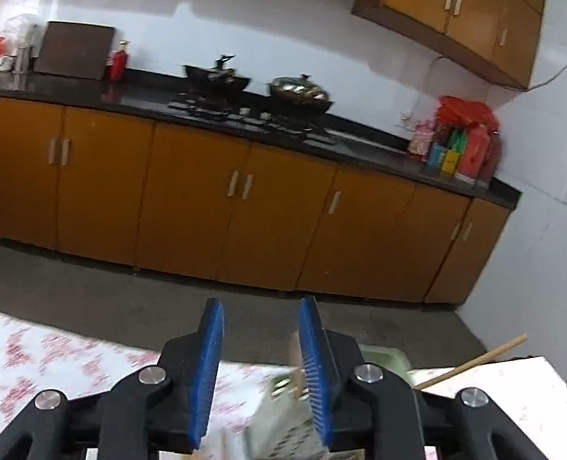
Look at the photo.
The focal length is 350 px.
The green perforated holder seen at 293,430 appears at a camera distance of 281 mm.
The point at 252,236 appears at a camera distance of 1521 mm.
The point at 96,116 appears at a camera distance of 1152 mm.
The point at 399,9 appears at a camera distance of 1359 mm.
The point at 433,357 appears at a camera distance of 1594 mm.
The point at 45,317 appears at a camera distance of 1088 mm.
